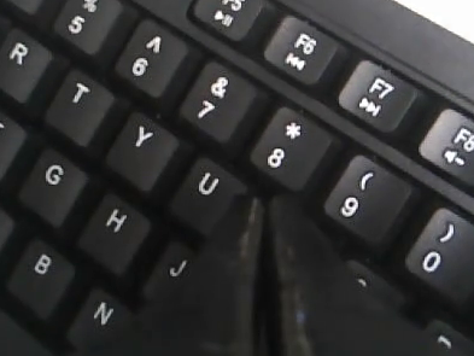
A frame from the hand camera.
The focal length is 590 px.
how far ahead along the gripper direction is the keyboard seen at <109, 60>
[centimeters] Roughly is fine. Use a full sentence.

Depth-wise, along the approach, the keyboard seen at <109, 60> lies in front of the fingers by 4 centimeters.

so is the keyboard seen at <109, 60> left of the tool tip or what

yes

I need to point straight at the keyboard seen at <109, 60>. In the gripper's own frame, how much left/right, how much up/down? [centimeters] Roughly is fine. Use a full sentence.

Aligning the claw with the keyboard seen at <109, 60> in the tool frame takes 4 centimeters left and 3 centimeters up.

